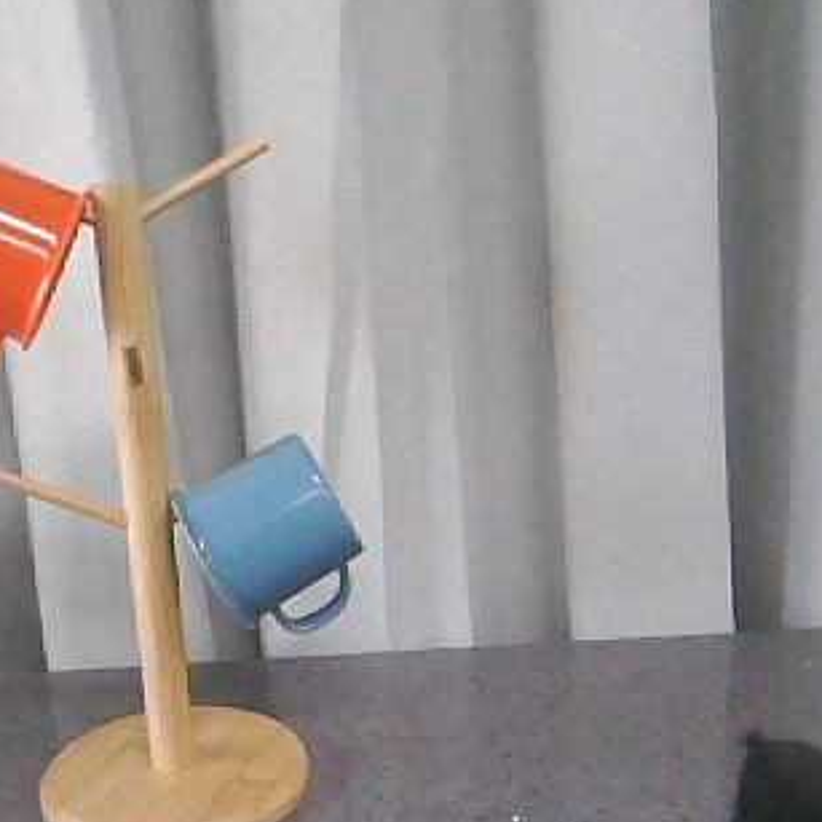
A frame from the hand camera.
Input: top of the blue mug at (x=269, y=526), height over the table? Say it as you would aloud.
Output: sixteen centimetres
